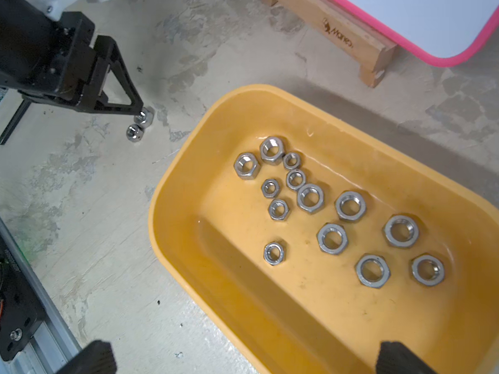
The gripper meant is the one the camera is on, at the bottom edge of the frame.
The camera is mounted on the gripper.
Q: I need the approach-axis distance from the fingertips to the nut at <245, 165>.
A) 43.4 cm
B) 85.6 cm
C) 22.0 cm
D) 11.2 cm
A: C
